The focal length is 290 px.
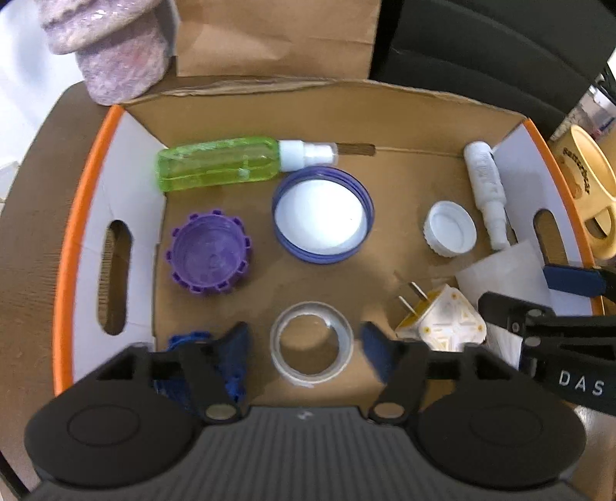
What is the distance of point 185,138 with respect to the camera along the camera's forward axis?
187 millimetres

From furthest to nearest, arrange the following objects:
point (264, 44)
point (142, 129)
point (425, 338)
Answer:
point (264, 44) > point (142, 129) > point (425, 338)

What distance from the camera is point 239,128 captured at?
18.9 cm

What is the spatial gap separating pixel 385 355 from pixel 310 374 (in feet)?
0.234

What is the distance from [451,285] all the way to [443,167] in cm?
10.8

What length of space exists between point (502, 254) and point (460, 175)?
0.330ft

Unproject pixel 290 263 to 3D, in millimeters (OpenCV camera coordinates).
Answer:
(-11, 4, 187)

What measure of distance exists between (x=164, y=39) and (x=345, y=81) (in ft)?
0.753

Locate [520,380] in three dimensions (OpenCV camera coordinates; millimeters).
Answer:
(61, 35, 59)

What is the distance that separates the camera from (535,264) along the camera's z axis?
15.5cm

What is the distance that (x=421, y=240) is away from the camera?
20.0 centimetres

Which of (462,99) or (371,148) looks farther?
(371,148)

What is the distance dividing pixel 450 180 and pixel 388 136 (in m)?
0.067

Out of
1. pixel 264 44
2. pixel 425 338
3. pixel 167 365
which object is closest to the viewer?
pixel 167 365

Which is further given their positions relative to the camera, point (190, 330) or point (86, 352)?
point (190, 330)

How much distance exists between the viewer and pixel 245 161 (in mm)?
183

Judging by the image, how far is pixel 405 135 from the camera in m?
0.210

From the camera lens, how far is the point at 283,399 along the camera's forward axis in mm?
157

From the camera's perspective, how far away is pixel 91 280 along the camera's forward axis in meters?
0.119

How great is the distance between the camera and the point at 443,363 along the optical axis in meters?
0.086

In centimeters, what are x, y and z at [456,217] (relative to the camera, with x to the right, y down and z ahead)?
(11.2, -2.9, 19.1)

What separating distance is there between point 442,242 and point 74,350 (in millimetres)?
230

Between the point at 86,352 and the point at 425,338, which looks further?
the point at 425,338
